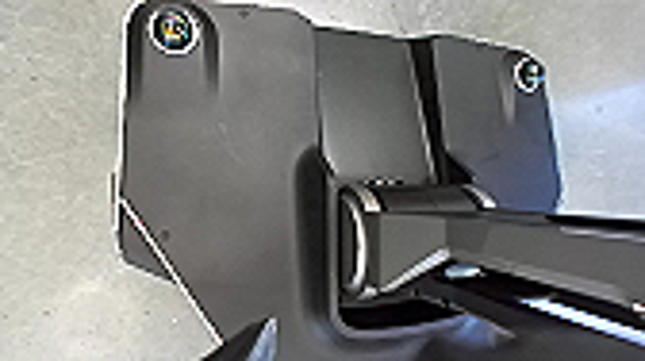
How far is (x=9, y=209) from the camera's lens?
23.77 inches

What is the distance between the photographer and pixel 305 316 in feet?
1.292

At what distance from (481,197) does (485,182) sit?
0.421ft

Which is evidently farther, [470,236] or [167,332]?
[167,332]

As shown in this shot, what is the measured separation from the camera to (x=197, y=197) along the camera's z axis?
1.275 ft

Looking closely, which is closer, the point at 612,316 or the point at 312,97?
the point at 612,316

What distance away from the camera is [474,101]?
0.541 metres

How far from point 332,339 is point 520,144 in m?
0.422

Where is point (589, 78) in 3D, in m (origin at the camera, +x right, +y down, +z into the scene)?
(0.816, -0.312, 1.063)

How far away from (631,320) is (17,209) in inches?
32.56

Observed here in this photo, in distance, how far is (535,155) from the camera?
56.7cm

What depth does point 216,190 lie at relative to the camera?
1.295 feet

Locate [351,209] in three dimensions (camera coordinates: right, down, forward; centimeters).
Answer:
(3.0, 3.0, 36.6)

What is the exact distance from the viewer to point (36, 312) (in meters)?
0.614

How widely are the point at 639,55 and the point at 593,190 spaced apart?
49.6 cm

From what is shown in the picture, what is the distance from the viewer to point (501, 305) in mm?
257

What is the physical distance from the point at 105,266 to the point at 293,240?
450 millimetres

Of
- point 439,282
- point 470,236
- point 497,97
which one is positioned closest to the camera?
point 470,236

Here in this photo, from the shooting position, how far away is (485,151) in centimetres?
53.3

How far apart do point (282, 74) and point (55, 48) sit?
469mm

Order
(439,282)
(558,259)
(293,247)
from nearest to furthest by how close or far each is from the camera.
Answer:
(558,259)
(439,282)
(293,247)

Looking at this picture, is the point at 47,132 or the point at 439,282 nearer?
the point at 439,282

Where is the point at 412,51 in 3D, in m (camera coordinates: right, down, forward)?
(0.147, -0.210, 0.567)
